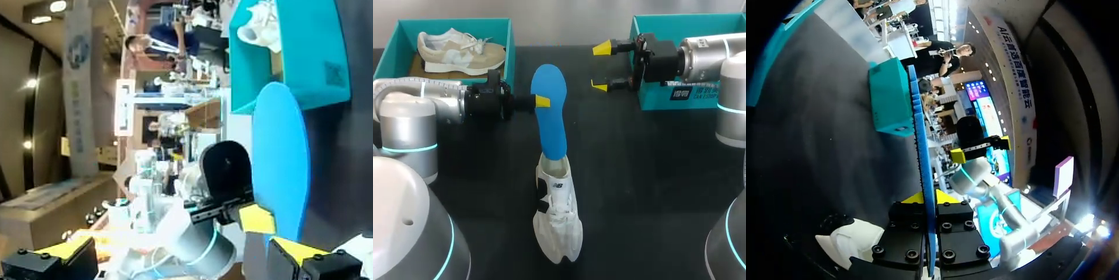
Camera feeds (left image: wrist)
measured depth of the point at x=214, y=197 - 0.311 m
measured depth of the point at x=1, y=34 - 4.350 m
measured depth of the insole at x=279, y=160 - 0.201 m
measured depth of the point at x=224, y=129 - 1.415 m
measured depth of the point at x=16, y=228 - 4.020 m
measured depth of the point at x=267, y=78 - 0.701 m
